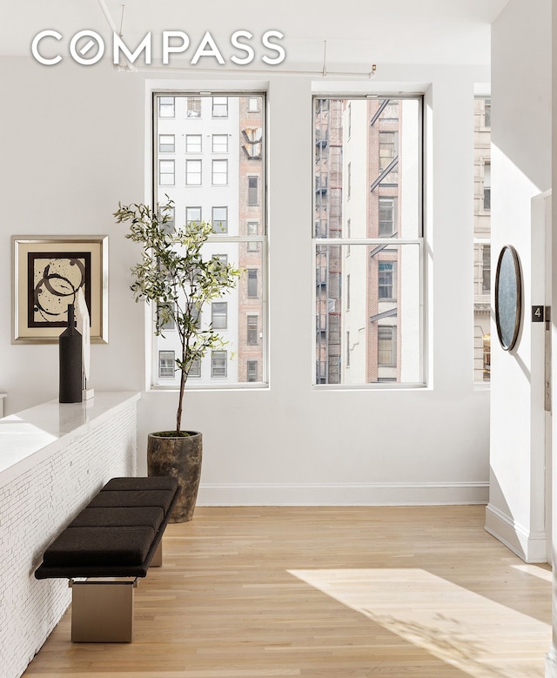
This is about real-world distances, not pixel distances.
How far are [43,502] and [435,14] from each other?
3.72m

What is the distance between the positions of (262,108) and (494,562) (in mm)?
3638

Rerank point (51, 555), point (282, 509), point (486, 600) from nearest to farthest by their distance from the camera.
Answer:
point (51, 555), point (486, 600), point (282, 509)

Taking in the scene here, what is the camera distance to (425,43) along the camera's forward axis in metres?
4.68

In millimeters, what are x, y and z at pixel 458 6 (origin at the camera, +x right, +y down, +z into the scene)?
(1123, -2078, 4191)

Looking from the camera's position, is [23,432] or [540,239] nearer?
[23,432]

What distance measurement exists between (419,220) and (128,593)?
11.9ft

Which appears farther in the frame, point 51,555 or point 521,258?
point 521,258

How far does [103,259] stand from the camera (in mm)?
4906

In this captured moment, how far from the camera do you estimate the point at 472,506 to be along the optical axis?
4.96 metres

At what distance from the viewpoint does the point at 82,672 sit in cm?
256

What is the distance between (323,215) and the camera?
5227mm

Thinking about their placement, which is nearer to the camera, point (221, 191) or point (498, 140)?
point (498, 140)

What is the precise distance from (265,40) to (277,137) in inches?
26.9

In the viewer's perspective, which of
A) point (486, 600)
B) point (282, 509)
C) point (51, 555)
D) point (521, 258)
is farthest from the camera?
point (282, 509)

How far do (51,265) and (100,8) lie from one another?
177 cm

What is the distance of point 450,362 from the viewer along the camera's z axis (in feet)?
16.6

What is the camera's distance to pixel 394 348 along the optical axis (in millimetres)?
5223

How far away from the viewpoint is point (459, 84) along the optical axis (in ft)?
16.5

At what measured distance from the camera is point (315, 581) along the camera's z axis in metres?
3.46

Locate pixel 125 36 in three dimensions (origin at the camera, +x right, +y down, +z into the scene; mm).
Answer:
(-1046, -2069, 4594)

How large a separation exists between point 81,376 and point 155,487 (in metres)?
0.87

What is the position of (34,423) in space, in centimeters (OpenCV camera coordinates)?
(-114, 39, 313)
